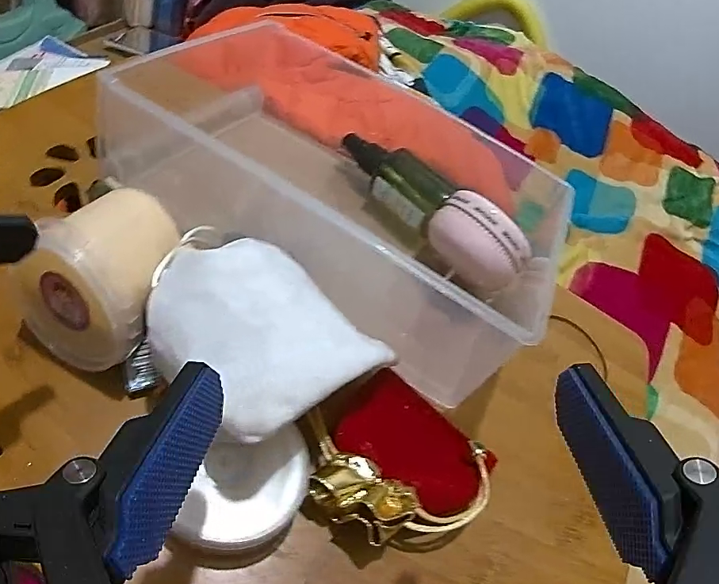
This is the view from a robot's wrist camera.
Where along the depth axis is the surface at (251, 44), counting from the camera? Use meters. In camera coordinates, the surface at (251, 44) has a depth of 0.320 m.
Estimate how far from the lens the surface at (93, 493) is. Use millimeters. The surface at (93, 493) sits 70 mm from the camera.
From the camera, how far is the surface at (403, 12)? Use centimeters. The depth of the surface at (403, 12) is 95.2 cm.
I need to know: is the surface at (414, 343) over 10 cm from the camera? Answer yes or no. Yes.
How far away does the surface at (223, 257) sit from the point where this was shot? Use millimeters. The depth of the surface at (223, 257) is 179 mm.
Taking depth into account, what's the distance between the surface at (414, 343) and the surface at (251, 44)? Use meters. Measured point to point, the surface at (414, 343) and the surface at (251, 44) are 0.247 m apart.
